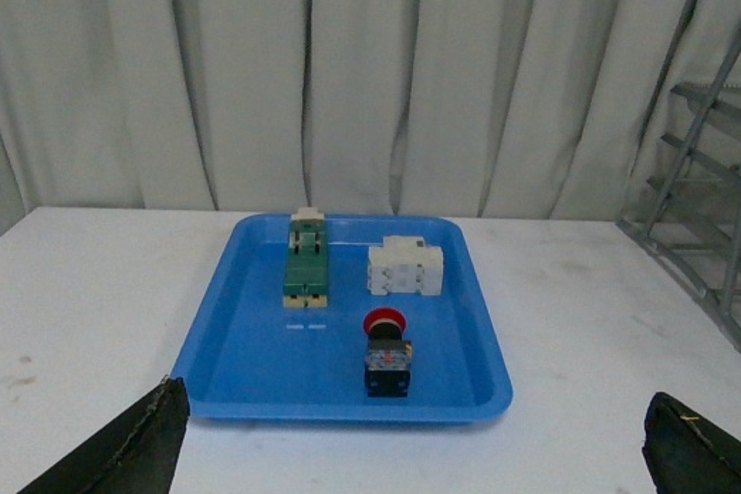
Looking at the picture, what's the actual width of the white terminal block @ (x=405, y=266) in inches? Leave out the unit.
2.9

